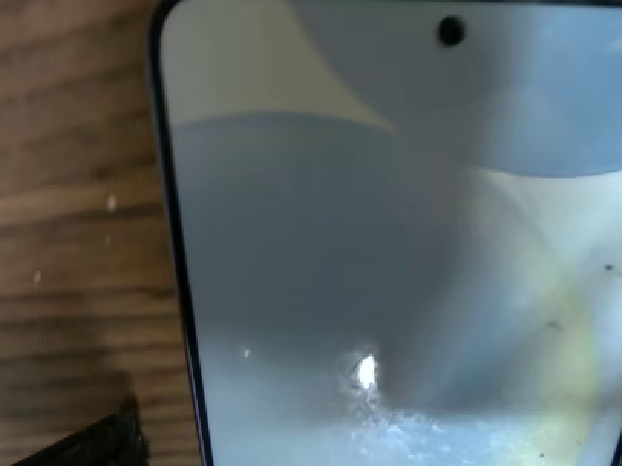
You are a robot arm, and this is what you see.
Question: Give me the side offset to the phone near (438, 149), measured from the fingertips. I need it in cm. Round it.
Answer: 1 centimeter to the right

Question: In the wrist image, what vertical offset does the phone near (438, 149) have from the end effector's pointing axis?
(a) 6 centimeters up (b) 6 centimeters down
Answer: a

